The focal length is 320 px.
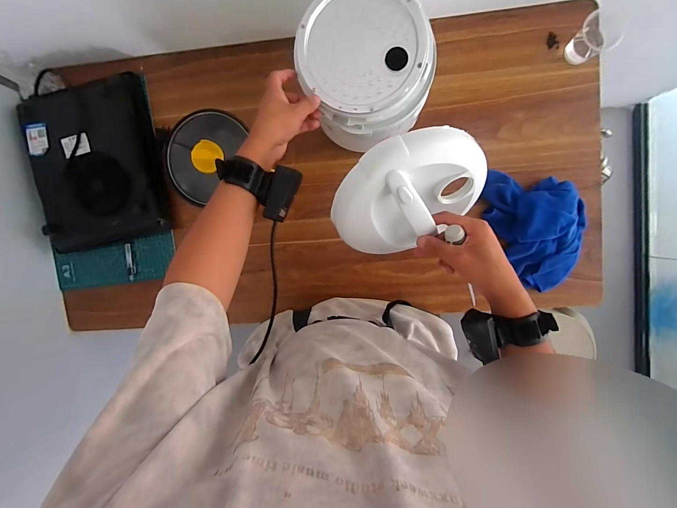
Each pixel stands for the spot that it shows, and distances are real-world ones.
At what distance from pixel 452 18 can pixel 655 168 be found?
124.4 cm

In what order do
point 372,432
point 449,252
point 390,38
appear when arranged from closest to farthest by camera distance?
1. point 372,432
2. point 449,252
3. point 390,38

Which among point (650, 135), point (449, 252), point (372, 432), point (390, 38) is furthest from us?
point (650, 135)

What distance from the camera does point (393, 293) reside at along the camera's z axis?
28.53 inches

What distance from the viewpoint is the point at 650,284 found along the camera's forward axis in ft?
4.39

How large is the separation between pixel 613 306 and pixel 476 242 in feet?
5.17

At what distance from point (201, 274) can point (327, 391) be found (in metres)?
0.19

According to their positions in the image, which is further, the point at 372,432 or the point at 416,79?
the point at 416,79

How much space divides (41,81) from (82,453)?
85.5 cm

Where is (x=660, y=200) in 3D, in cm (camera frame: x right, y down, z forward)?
(129.8, -21.6, 129.8)

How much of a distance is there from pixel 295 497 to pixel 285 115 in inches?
16.11

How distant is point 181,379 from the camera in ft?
0.94

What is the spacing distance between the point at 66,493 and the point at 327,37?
56.9cm

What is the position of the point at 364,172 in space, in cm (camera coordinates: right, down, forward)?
(2.8, -9.0, 35.7)

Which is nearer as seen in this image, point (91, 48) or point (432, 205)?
point (432, 205)

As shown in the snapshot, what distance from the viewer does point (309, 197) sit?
69.5cm

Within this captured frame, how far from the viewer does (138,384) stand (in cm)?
27.3

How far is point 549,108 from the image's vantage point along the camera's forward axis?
65.6 cm

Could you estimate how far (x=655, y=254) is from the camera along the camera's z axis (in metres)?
1.32

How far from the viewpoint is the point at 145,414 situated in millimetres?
258

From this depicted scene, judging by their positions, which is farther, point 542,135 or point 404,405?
point 542,135

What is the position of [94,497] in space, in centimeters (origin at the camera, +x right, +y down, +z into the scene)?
(-15.6, 15.6, 20.7)

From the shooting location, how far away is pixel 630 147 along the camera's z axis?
4.470ft
